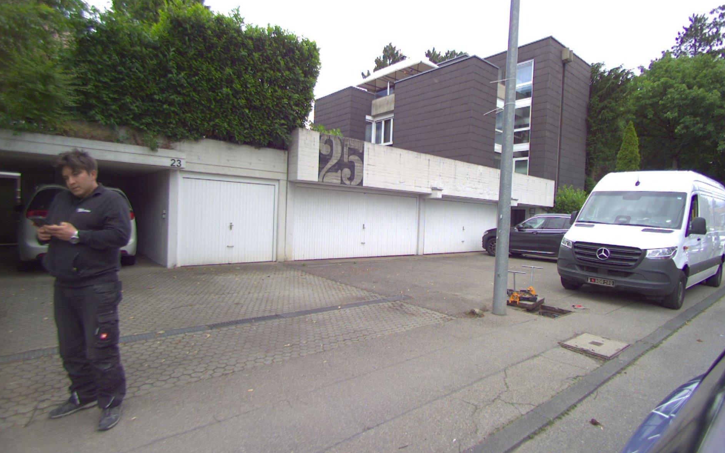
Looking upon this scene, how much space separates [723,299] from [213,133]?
11576mm

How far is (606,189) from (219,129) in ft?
28.7

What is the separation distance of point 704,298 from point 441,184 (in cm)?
774

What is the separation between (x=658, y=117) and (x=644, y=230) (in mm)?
32767

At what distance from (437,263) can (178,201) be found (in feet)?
23.3

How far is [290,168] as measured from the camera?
33.6 ft

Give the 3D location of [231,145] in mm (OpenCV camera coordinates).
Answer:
(-3213, -1905, 9271)

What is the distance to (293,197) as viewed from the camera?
34.4 ft

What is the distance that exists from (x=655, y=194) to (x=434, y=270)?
4.82m

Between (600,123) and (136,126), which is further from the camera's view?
(600,123)

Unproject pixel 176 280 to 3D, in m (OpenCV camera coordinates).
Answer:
(-3.53, 0.98, 7.19)

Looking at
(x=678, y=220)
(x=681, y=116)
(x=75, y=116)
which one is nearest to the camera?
(x=75, y=116)

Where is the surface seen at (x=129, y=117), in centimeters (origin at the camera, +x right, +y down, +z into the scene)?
(-490, -221, 792)

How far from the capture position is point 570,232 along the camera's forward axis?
25.3ft

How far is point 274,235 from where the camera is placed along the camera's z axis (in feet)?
33.7

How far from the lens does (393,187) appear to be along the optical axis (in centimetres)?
1232

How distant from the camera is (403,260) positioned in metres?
11.6

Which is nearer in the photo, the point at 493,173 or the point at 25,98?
the point at 25,98

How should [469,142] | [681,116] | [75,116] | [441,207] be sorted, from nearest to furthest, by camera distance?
1. [75,116]
2. [441,207]
3. [469,142]
4. [681,116]

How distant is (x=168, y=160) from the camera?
793 centimetres

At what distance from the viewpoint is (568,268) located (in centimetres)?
749

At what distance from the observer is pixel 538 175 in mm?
18477

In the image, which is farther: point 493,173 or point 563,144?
point 563,144
